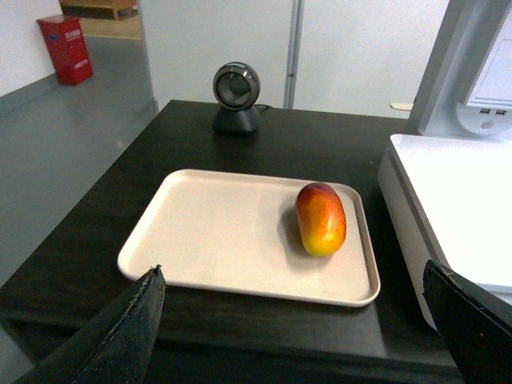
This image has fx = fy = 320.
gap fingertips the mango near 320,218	28.7 centimetres
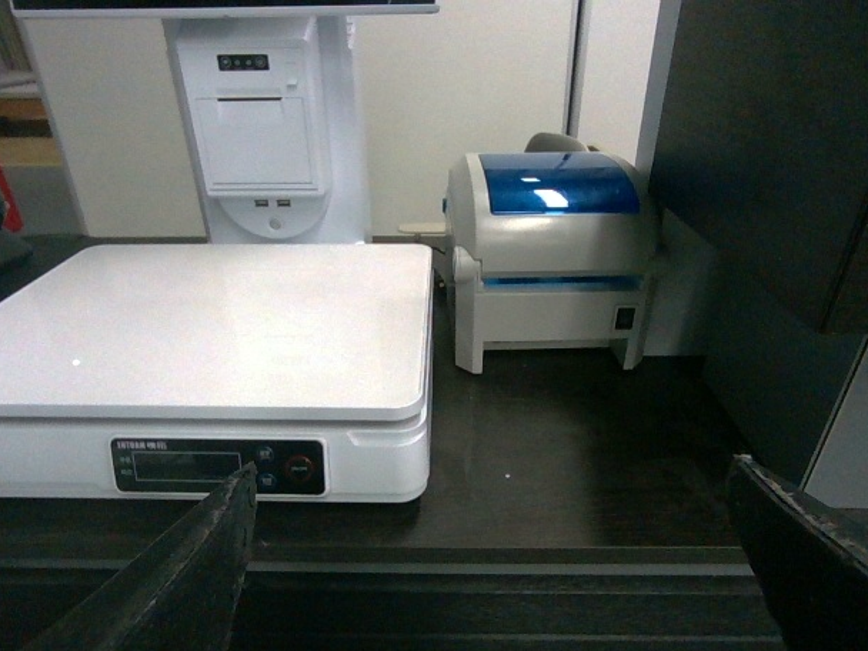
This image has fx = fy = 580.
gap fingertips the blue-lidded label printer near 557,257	40.4 centimetres
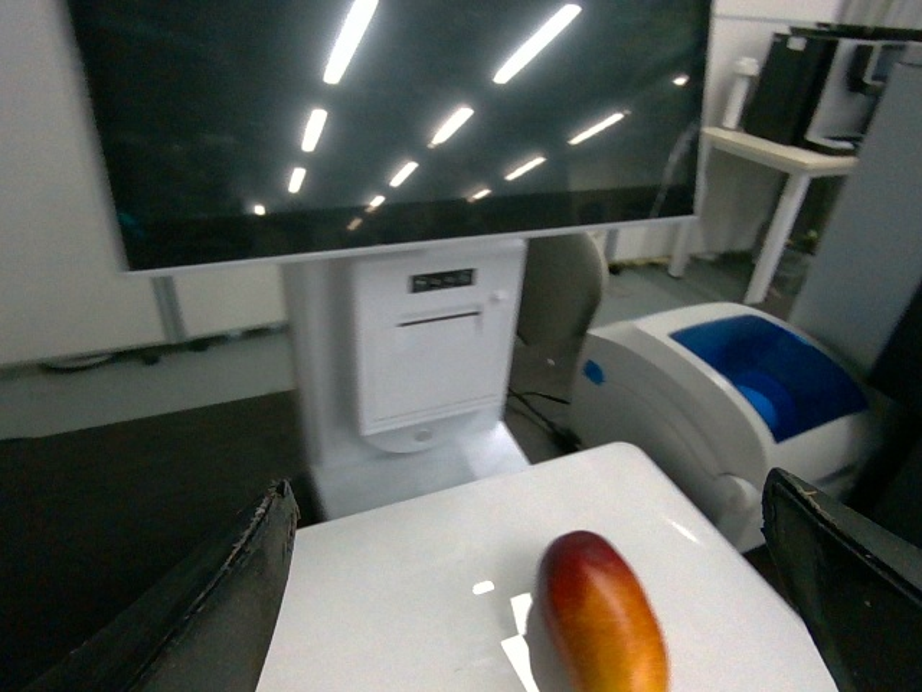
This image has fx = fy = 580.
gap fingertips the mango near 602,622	25.0 centimetres
